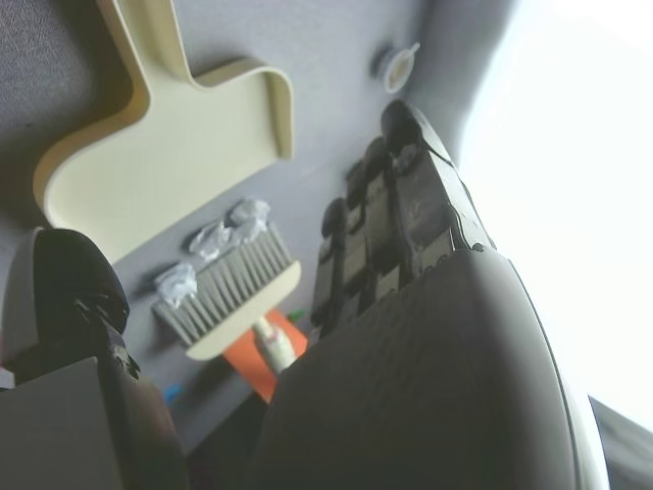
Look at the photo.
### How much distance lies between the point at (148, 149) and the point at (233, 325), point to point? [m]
0.216

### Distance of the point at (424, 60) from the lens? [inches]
15.4

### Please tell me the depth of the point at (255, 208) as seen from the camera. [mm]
304

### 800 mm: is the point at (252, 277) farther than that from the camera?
no

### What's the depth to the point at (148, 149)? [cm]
20.2

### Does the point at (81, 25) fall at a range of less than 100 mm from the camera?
no

